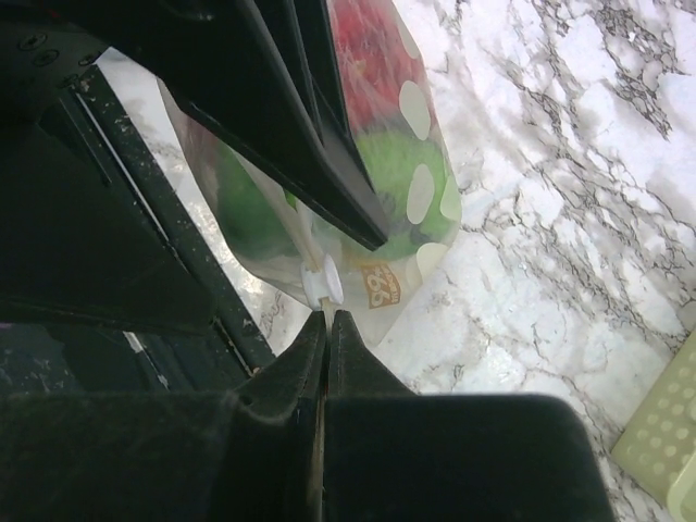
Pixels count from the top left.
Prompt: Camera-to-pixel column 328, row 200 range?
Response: 9.1cm

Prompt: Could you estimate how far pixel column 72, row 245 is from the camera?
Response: 10.8cm

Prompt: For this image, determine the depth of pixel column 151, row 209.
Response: 36.5cm

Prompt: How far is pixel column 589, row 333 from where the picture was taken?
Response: 35.4cm

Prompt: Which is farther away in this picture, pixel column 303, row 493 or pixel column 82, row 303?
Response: pixel column 82, row 303

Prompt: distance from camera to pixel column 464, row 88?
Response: 35.9cm

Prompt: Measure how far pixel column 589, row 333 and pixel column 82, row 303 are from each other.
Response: 36.9cm

